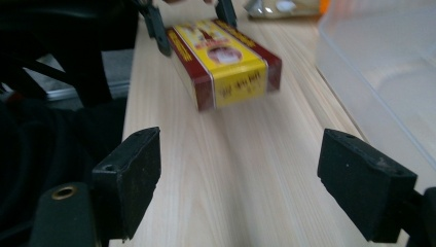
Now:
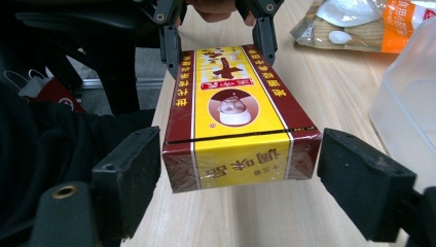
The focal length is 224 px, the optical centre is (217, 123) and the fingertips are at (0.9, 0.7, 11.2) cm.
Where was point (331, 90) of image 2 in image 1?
[283, 49]
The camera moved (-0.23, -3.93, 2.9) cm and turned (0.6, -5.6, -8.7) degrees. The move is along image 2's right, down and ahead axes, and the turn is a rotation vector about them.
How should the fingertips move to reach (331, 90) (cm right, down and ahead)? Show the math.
In image 1: (283, 49)
Lens distortion: small
Without the rotation = (283, 49) rotated by (-0.6, 5.6, 8.7) degrees = (318, 62)
Parallax in y = 62 - 90 = -28 px
Pixels from centre = 62 - 123 = -61 px
Depth = (focal length * move down - pixels from centre * move ahead) / parallax = (224 * (-3.93) - (-61) * 2.9) / (-28) = (-880.32 - (-176.9)) / (-28) = -703.42 / (-28) = 25.1 cm
Right of the camera = (x - centre x) * depth / focal length = (331 - 217) * 25.1 / 224 = 12.8 cm
Down from the camera = (y - centre y) * depth / focal length = (90 - 123) * 25.1 / 224 = -3.7 cm
Offset = (right, down, depth) - fingertips = (12.8, -3.7, 25.1) - (0.9, 0.7, 11.2) = (11.9, -4.4, 13.9) cm
Between the fingers? no
